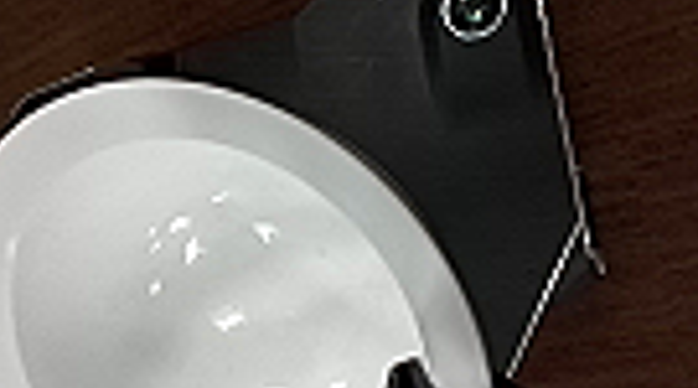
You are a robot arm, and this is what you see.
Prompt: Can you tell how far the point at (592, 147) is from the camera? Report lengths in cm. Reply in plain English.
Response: The distance from the camera to the point at (592, 147) comes out to 59.0 cm.

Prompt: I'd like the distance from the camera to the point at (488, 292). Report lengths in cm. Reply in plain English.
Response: The point at (488, 292) sits 38.6 cm from the camera.

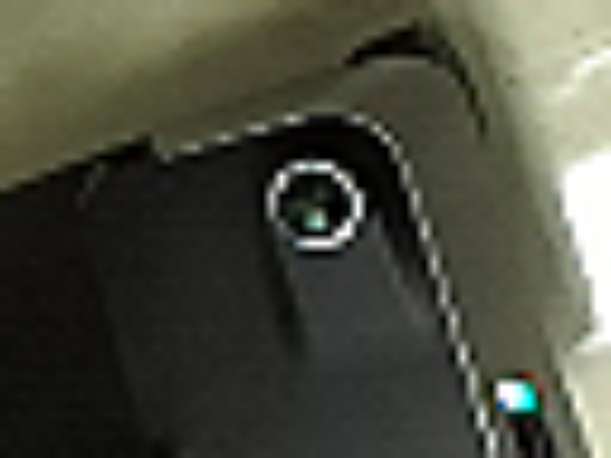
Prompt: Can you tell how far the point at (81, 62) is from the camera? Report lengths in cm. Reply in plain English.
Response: The distance from the camera to the point at (81, 62) comes out to 87.7 cm.

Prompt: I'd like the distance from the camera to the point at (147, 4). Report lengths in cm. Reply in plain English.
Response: The point at (147, 4) sits 84.2 cm from the camera.

